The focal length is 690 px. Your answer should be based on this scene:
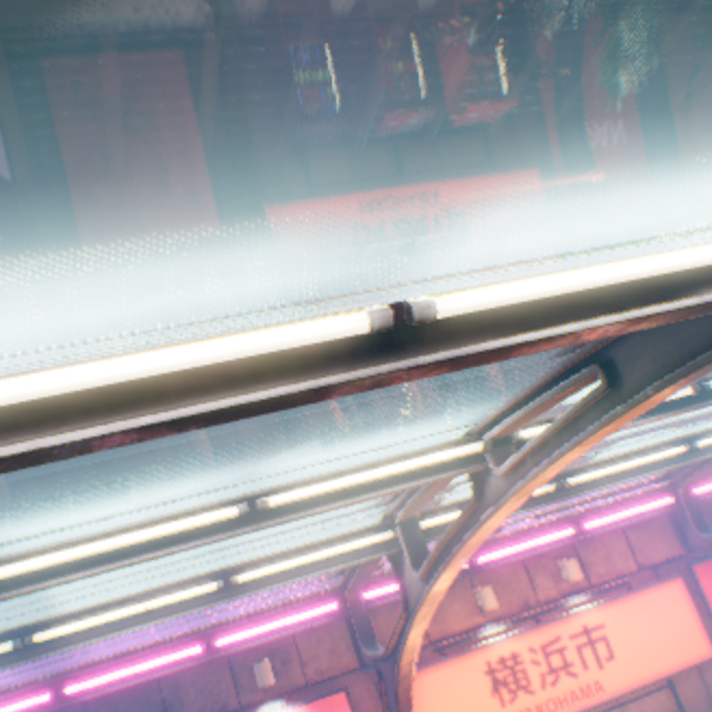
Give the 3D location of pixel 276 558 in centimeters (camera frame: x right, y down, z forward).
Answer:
(-103, 259, 855)

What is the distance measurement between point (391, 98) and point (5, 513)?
25.7m

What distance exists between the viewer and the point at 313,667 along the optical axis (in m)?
11.8

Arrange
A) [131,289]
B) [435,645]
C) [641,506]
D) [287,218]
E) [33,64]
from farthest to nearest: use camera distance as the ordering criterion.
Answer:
[131,289]
[287,218]
[641,506]
[435,645]
[33,64]

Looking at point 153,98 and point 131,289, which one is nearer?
point 153,98

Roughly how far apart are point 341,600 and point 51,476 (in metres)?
24.2

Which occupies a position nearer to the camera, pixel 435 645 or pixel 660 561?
pixel 435 645

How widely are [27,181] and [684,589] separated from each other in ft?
50.0

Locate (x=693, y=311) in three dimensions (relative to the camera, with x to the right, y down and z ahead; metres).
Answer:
(1.47, -0.18, 3.23)

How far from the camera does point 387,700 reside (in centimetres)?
1071

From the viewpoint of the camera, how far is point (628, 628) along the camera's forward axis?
44.4 ft

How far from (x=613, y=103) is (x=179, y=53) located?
11188 millimetres

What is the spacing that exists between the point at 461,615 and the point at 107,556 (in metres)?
9.15

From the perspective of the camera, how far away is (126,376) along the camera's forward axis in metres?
2.12

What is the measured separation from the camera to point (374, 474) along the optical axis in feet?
19.8

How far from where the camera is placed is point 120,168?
13729mm

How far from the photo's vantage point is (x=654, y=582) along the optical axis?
14.1 metres

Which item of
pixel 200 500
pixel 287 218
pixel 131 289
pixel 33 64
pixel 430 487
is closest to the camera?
pixel 430 487

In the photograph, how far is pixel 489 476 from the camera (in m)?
6.70

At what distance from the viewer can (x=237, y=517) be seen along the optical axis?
5.83 meters

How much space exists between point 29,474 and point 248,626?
24.2 m

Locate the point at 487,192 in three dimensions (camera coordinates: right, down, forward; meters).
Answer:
(3.02, -3.81, 17.12)

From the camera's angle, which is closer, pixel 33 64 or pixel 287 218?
pixel 33 64
